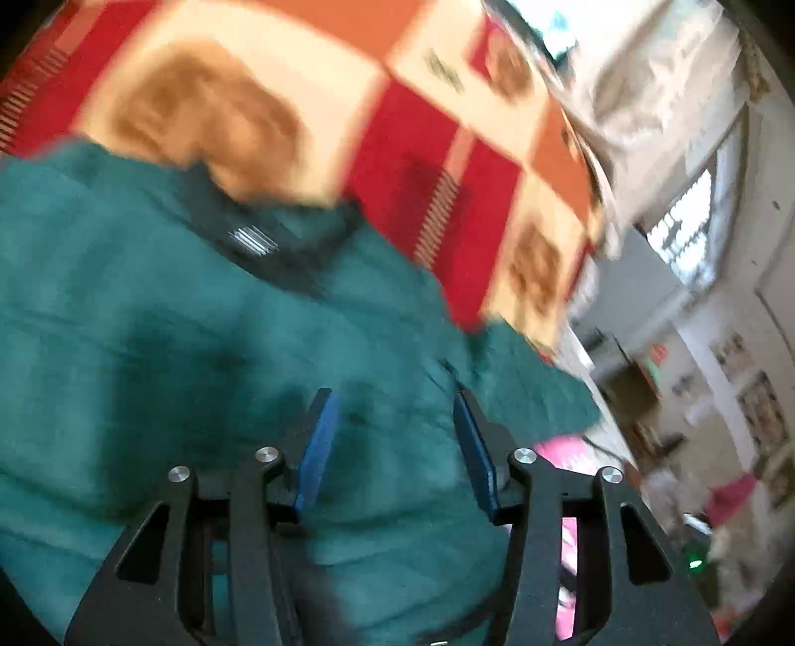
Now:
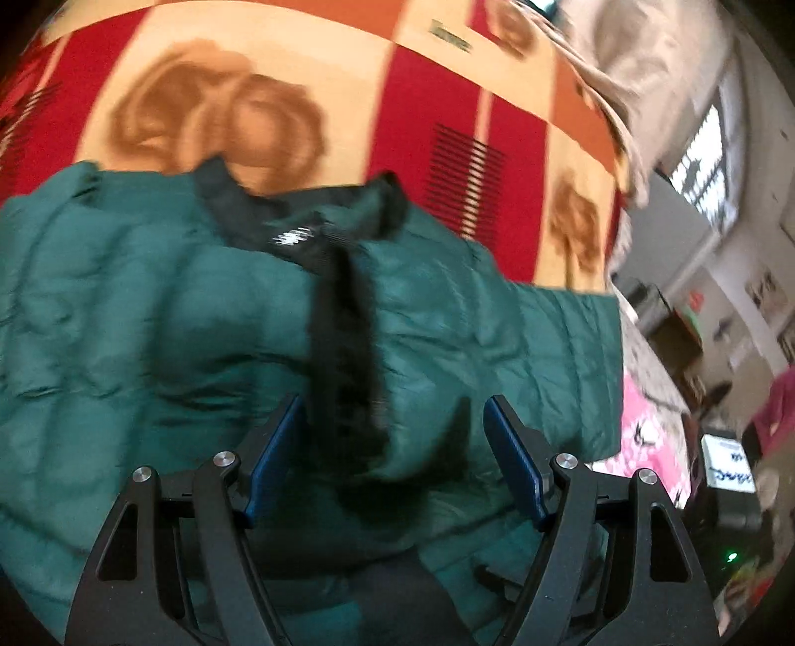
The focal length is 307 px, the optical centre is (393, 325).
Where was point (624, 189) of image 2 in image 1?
[594, 239]
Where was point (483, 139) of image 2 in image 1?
[454, 175]
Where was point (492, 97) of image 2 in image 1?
[472, 134]
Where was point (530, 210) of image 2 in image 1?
[490, 248]
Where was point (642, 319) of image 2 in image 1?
[597, 366]
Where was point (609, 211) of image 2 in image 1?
[573, 258]
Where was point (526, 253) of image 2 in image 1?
[479, 288]
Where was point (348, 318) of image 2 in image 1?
moved
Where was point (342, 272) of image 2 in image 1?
moved
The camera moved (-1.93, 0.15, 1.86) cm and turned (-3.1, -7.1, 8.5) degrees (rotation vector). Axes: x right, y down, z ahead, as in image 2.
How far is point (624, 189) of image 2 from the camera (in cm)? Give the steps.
Same point in image 1: (594, 239)
Lens distortion: too large to triangulate
Depth ~ 45.2 cm
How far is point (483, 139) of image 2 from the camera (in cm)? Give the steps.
Same point in image 1: (454, 175)
Lens distortion: too large to triangulate
Depth ~ 29.6 cm
